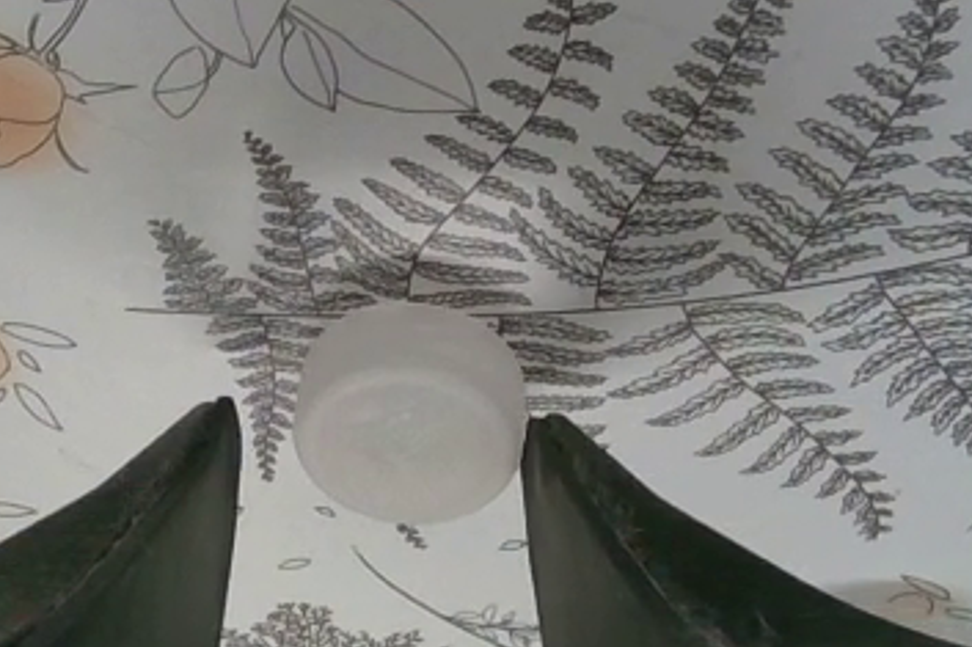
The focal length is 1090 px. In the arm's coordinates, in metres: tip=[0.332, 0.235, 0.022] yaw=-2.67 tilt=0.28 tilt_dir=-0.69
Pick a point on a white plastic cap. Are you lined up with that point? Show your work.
White plastic cap: pixel (414, 392)
Spot straight below the gripper: (378, 429)
Error right in the picture ≈ 0.005 m
Error up in the picture ≈ 0.013 m
Picture right, in the arm's axes = (cos(yaw), sin(yaw)) = (cos(-2.67), sin(-2.67)) = (-0.891, -0.454)
Picture up, in the arm's axes = (-sin(yaw), cos(yaw)) = (0.454, -0.891)
Move = error right * picture right + error up * picture up = 0.005 * (-0.891, -0.454) + 0.013 * (0.454, -0.891) = (0.001, -0.014) m
Target = tip + move = (0.332, 0.235) + (0.001, -0.014) = (0.333, 0.221) m
Length of the move = sqrt(0.001^2 + (-0.014)^2) = 0.014 m
Lined up (within 0.02 m)? 0.014 < 0.02, so yes
